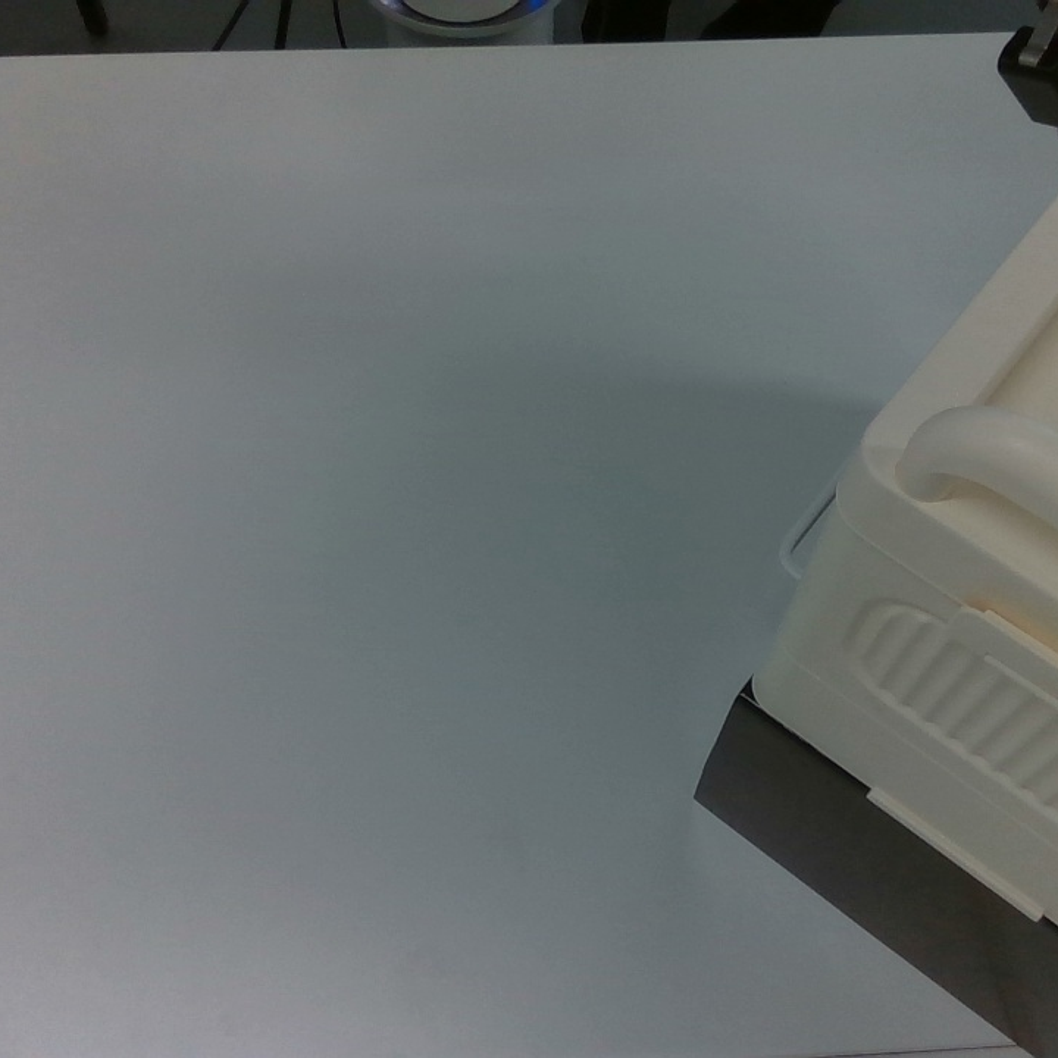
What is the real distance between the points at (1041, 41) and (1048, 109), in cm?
4.9
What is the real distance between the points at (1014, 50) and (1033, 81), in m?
0.017
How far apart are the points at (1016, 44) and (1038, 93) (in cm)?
2.6
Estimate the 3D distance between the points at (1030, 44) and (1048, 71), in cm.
1.5
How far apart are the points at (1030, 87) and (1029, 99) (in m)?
0.011
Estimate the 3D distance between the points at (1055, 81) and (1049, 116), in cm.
4.2
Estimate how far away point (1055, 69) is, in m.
0.549
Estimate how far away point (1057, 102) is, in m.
0.570
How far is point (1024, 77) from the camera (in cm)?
56.4
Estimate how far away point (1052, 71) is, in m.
0.549
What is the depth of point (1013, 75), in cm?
56.7
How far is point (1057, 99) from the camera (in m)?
0.568
